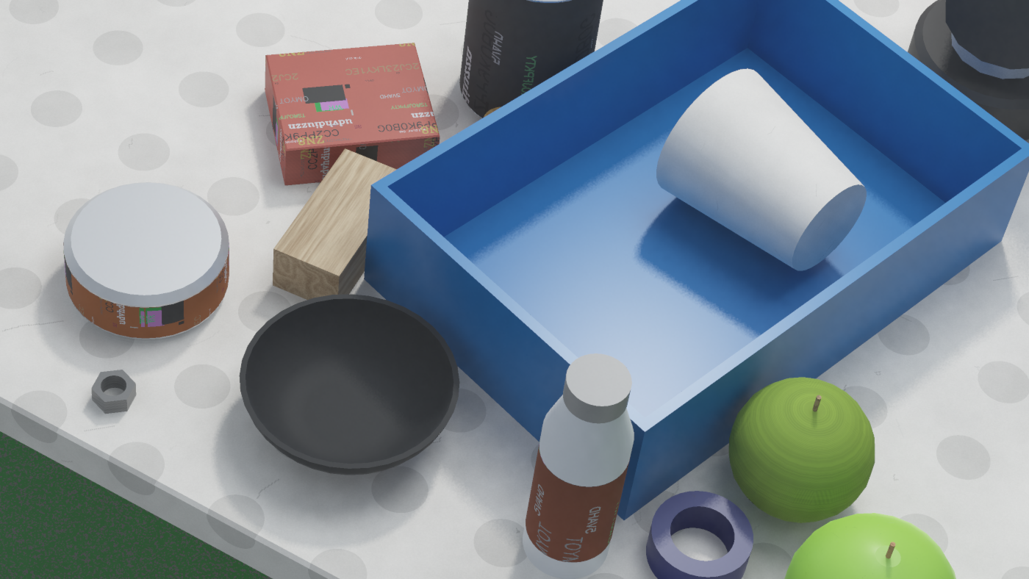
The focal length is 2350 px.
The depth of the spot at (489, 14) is 1.28 metres.
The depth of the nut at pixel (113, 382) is 1.19 metres.
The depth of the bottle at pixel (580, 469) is 1.08 metres.
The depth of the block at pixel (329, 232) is 1.23 metres.
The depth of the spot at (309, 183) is 1.30 metres.
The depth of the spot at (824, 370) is 1.24 metres.
